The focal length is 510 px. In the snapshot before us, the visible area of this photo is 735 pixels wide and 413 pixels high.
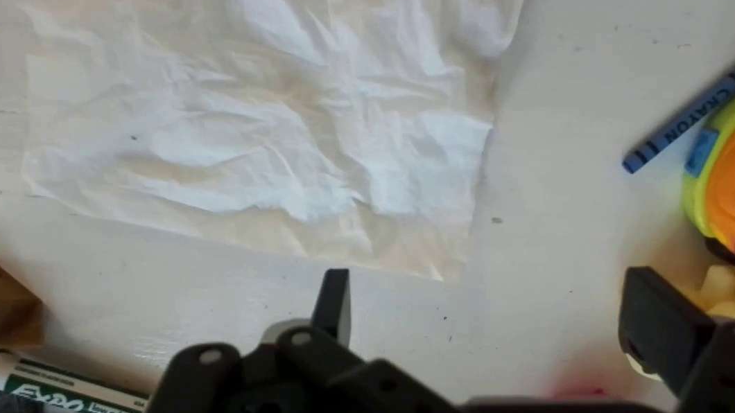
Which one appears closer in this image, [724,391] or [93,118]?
[724,391]

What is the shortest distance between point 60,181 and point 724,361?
0.263m

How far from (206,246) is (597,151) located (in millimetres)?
200

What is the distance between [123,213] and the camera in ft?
0.826

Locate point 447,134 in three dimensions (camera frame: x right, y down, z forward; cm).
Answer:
(3.7, -3.3, 23.6)

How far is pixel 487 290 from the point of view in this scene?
0.903 feet

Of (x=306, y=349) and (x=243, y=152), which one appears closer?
(x=306, y=349)

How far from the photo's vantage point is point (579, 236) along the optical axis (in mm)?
263

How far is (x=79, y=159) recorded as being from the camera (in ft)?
0.789

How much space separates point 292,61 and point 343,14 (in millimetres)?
29

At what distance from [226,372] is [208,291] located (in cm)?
17.7

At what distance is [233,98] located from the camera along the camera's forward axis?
22.9cm

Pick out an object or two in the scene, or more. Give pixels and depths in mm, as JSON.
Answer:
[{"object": "paper towel", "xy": [279, 126], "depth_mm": 234}, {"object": "blue crayon", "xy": [698, 111], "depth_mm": 233}, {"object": "marker", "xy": [75, 390], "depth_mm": 270}]

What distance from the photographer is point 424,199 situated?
0.252m

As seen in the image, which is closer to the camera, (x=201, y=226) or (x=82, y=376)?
(x=201, y=226)

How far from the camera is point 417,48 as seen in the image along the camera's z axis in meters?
0.219

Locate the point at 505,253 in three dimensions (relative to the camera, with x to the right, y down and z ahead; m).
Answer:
(0.074, 0.025, 0.266)

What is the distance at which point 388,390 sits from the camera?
0.292 ft
